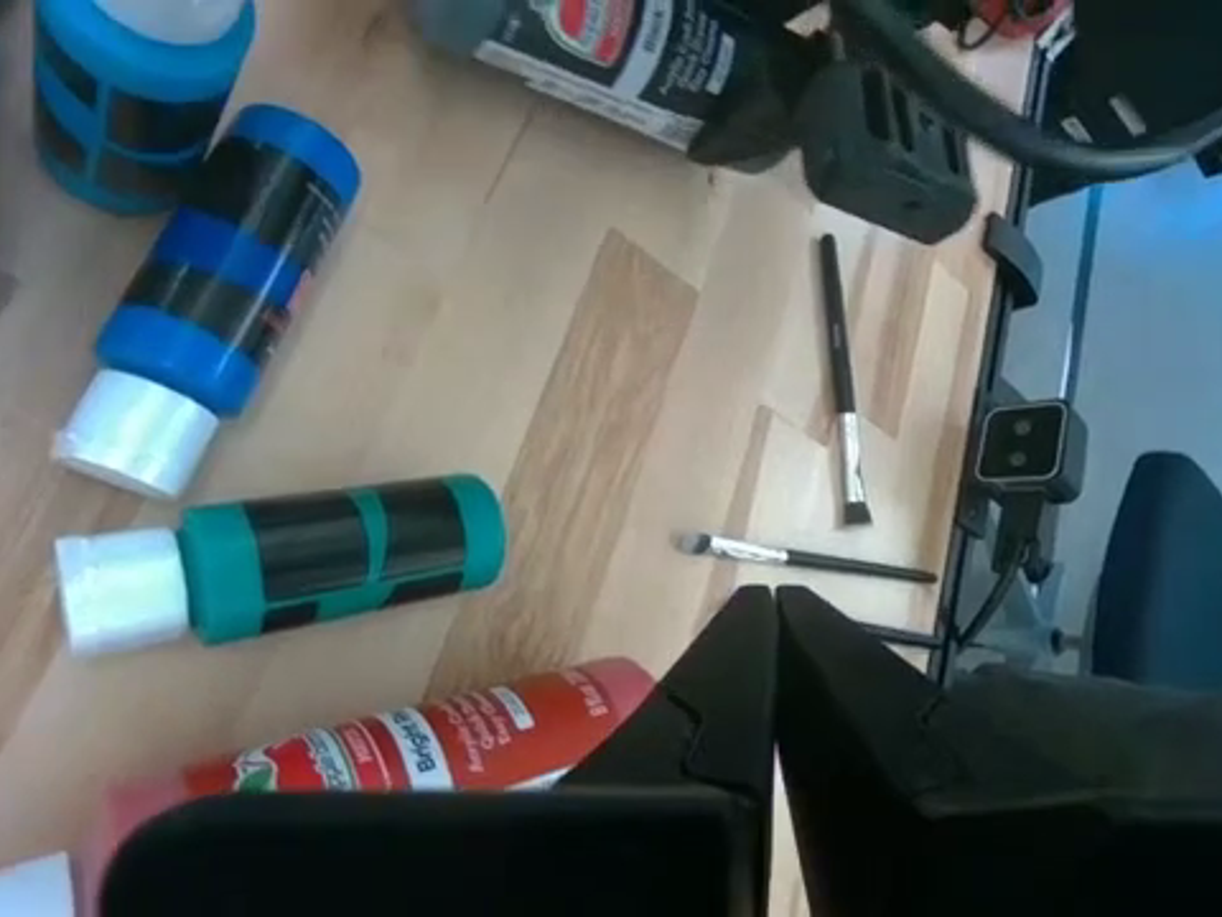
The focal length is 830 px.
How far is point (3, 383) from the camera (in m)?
0.188
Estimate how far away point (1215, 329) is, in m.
3.064
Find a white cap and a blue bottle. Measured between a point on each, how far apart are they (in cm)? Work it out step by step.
White cap: pixel (133, 441), depth ≈ 18.0 cm
Blue bottle: pixel (138, 59), depth ≈ 15.0 cm
Gap in the image plane ≈ 7.3 cm
Depth gap = 18.0 − 15.0 = 3.0 cm
Total distance = √(gap in the image plane² + depth gap²) = √(7.3² + 3.0²) = 7.9 cm
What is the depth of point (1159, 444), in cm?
263.0
